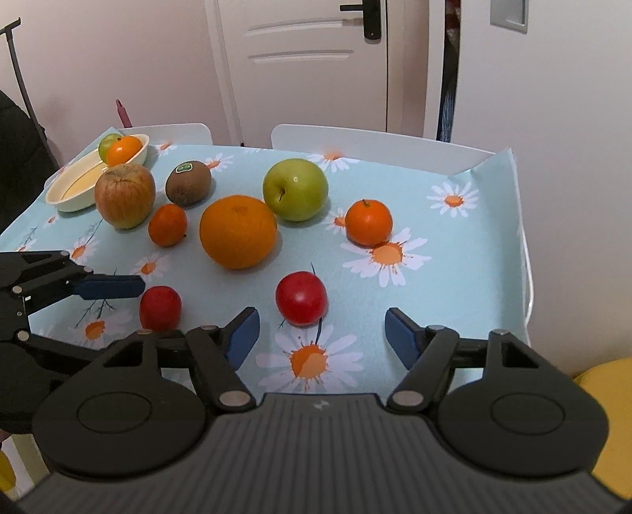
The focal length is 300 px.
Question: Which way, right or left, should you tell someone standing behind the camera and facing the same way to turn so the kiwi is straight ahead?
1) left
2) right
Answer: 1

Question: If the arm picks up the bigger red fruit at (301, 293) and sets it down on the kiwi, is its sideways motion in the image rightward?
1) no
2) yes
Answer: 1

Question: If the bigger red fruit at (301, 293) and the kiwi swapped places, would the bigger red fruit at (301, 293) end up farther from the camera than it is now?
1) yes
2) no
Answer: 1

